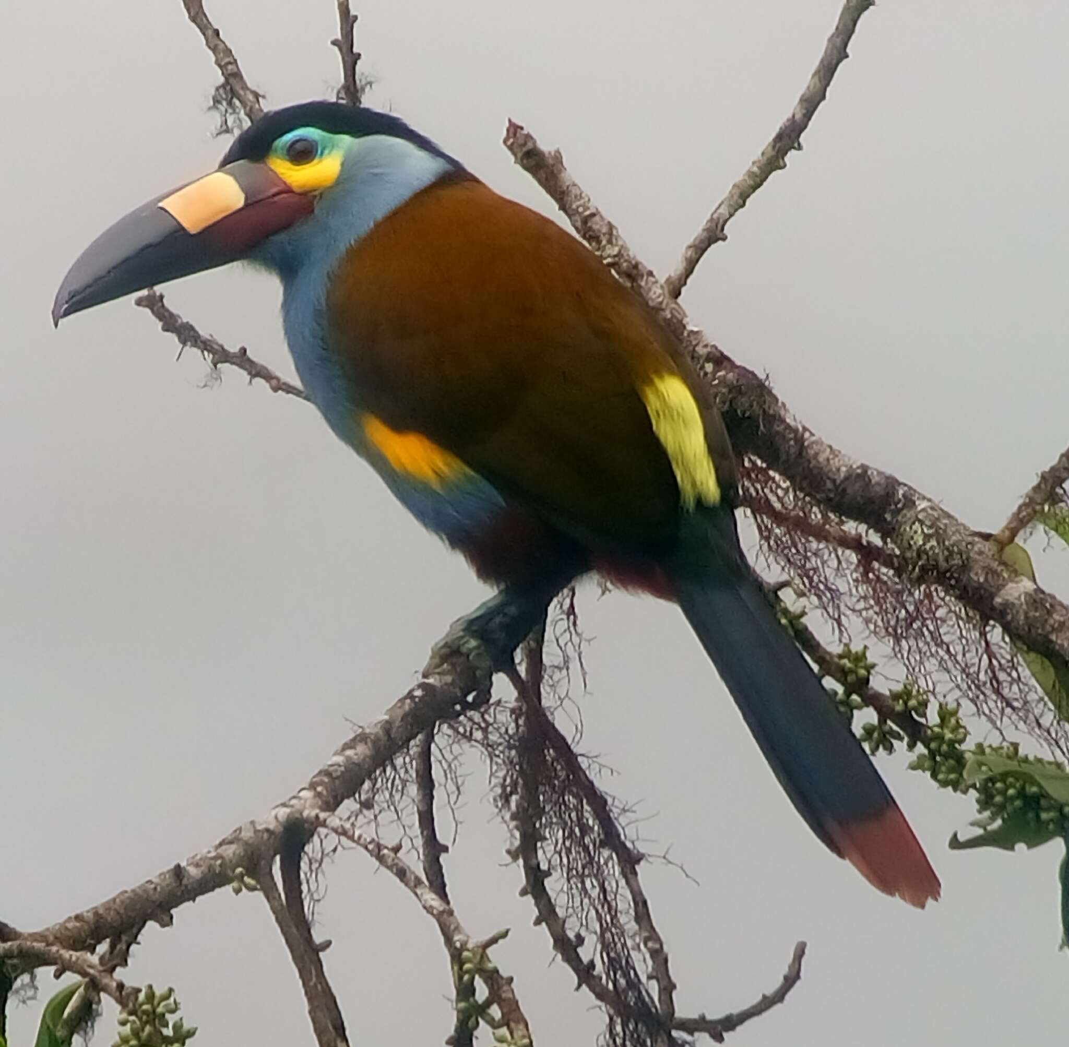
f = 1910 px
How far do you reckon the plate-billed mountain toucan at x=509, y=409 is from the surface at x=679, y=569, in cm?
9.4 centimetres
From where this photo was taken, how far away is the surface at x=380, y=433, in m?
0.764 metres
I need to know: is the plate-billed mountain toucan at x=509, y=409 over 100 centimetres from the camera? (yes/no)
No
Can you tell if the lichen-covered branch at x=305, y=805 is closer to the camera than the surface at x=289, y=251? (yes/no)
Yes
